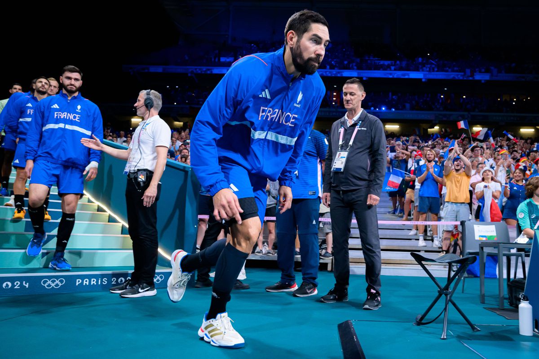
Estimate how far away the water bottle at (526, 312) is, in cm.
320.1
